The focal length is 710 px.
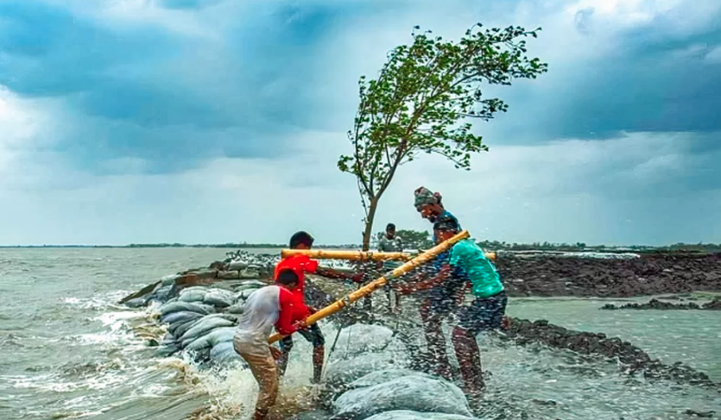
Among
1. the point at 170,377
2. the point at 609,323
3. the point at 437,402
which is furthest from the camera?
the point at 609,323

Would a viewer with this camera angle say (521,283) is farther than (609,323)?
Yes

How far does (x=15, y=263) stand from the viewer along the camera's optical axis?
7012cm

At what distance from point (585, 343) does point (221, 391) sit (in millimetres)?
5449

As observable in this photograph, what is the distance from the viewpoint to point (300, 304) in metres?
7.07

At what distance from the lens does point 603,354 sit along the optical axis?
978 cm

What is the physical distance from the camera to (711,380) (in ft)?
26.9

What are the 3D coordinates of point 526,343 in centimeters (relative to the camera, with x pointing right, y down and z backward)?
(248, 200, -1059)

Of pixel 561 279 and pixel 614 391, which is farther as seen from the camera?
pixel 561 279

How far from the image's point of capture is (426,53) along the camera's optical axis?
16.2 metres

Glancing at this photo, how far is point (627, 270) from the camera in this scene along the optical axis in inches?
1096

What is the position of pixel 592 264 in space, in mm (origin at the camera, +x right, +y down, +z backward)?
(10275, 2406, -31297)

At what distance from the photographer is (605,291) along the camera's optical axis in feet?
71.0

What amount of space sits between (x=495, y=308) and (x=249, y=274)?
16.8 meters

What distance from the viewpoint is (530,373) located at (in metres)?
8.49

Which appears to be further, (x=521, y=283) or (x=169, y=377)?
(x=521, y=283)

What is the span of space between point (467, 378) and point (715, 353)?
17.0 ft

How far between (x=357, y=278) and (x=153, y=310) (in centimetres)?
1392

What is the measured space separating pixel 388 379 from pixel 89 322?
13.5 metres

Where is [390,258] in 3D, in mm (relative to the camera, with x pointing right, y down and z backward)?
(332, 531, -7766)

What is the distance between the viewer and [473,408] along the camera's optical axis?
655 centimetres

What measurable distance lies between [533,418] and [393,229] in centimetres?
726

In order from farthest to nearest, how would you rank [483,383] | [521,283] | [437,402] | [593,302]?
[521,283] → [593,302] → [483,383] → [437,402]
